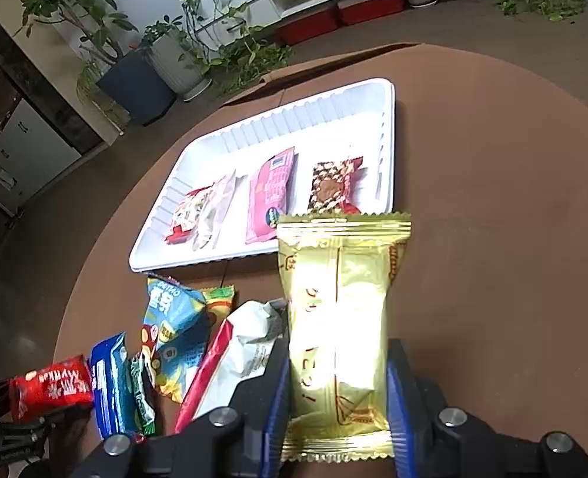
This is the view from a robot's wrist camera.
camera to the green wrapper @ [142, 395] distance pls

Approx. 246 mm.

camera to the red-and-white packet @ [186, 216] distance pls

Approx. 384 mm.

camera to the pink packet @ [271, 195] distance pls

Approx. 322 mm.

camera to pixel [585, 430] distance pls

Approx. 113 mm.

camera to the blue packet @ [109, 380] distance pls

Approx. 241 mm.

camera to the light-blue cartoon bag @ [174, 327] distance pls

Approx. 224 mm.

